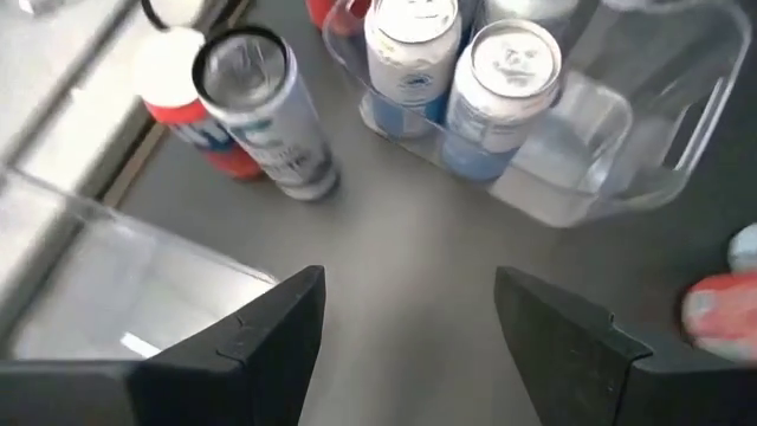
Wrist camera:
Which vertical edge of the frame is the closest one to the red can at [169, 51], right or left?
left
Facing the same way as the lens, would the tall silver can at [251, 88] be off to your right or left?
left
